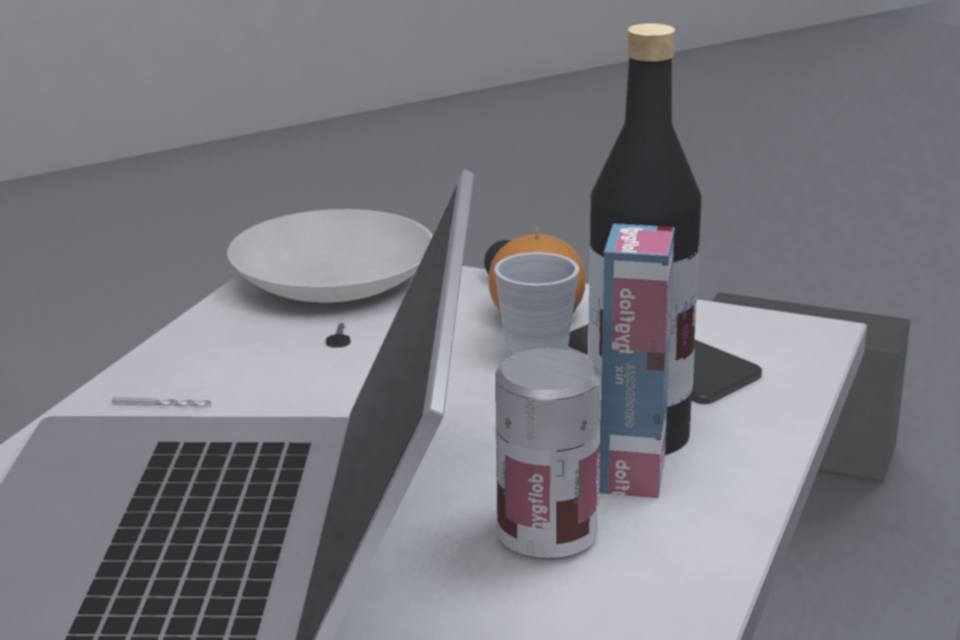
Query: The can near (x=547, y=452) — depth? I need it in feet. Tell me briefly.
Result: Depth: 3.0 ft.
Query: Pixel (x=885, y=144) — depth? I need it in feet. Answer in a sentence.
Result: I'd say 13.3 ft.
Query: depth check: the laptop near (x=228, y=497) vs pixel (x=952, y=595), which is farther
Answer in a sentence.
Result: It would be pixel (x=952, y=595).
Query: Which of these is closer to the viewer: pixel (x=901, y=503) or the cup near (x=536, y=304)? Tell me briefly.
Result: Going with the cup near (x=536, y=304).
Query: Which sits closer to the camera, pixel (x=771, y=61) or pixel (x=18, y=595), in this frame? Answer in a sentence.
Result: Pretty sure it's pixel (x=18, y=595).
